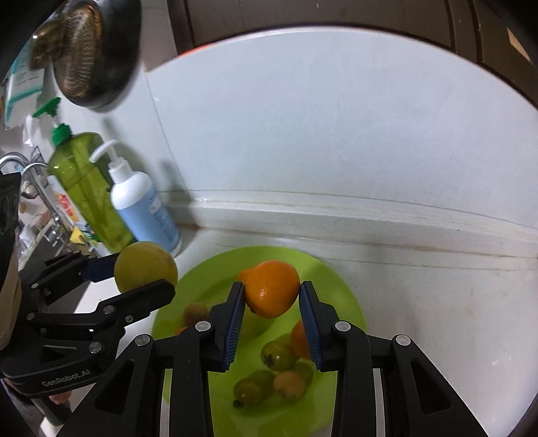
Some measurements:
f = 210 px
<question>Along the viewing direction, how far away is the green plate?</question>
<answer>About 22.9 centimeters from the camera.</answer>
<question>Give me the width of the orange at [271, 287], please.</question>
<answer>Maybe 3.0 centimeters.</answer>
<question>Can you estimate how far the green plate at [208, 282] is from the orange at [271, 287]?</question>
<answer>14.5 centimeters or so.</answer>
